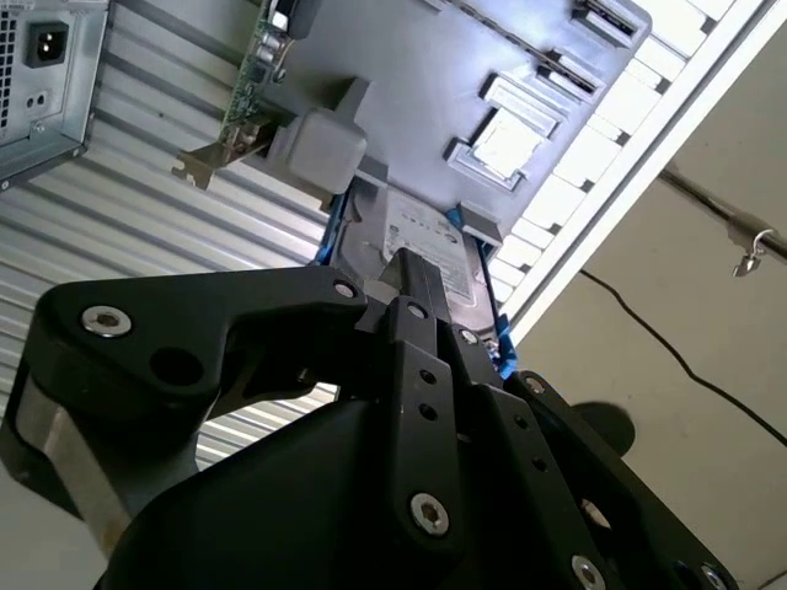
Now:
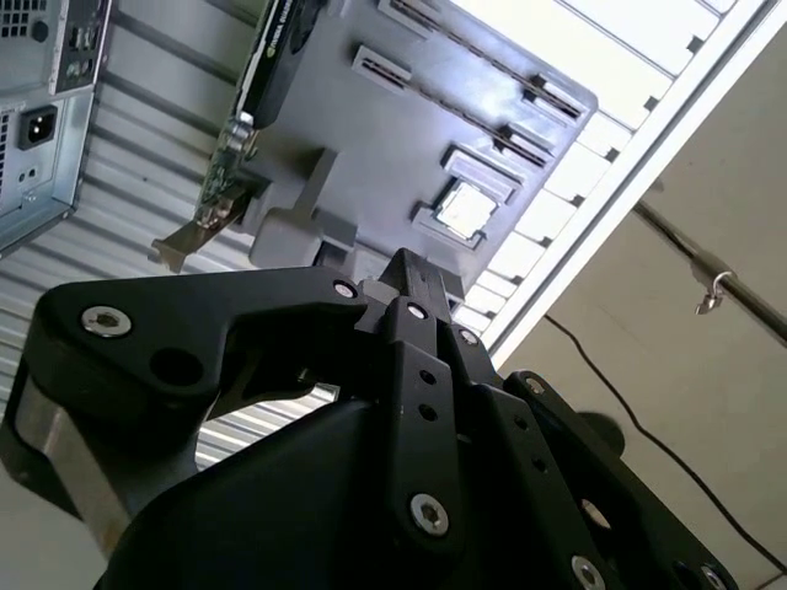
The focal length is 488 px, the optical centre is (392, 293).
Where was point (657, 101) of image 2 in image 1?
[715, 23]
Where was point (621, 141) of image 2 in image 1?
[674, 70]
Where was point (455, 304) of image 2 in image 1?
[491, 249]
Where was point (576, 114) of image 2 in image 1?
[631, 31]
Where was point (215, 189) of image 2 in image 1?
[242, 110]
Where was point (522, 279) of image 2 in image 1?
[559, 228]
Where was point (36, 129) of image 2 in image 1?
[45, 47]
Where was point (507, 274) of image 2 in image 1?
[543, 223]
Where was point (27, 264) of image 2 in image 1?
[33, 213]
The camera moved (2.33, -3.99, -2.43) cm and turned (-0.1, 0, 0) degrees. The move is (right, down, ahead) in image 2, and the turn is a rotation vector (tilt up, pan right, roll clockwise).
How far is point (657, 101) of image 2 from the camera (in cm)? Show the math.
In image 1: (715, 23)
Lens distortion: small
With the camera's turn undone = (715, 23) rotated by (0.1, 0, 0) degrees = (715, 22)
Shift in y = 22 - 101 = -79 px
Pixels from centre = 22 - 293 = -271 px
Depth = (focal length * move down - pixels from centre * move ahead) / shift = (488 * (-3.99) - (-271) * (-2.43)) / (-79) = (-1947.12 - 658.53) / (-79) = -2605.65 / (-79) = 33.0 cm
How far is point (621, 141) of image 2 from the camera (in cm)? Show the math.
In image 1: (674, 70)
Lens distortion: small
With the camera's turn undone = (674, 70) rotated by (0.1, 0, 0) degrees = (674, 69)
Shift in y = 69 - 141 = -72 px
Pixels from centre = 69 - 293 = -224 px
Depth = (focal length * move down - pixels from centre * move ahead) / shift = (488 * (-3.99) - (-224) * (-2.43)) / (-72) = (-1947.12 - 544.32) / (-72) = -2491.44 / (-72) = 34.6 cm
